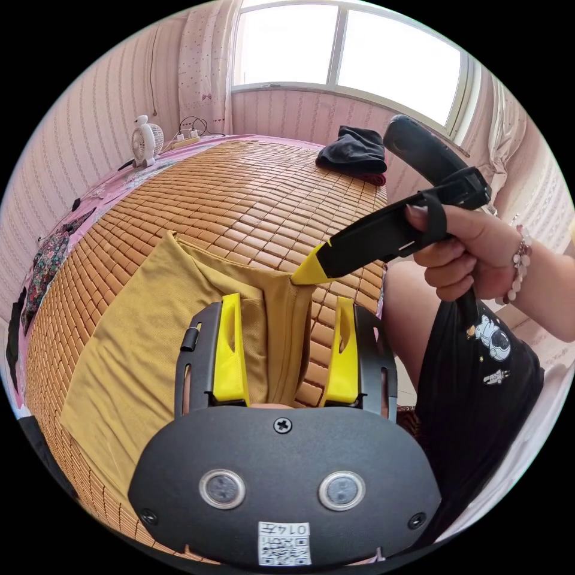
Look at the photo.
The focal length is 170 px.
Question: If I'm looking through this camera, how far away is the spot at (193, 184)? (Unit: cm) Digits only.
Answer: 38.7

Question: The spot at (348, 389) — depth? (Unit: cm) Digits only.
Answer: 6.3

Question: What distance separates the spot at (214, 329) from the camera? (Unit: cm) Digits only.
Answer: 8.7

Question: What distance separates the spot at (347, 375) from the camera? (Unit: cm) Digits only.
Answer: 6.8

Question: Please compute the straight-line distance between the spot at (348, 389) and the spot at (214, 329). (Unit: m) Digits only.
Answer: 0.074

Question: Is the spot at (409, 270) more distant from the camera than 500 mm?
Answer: Nope

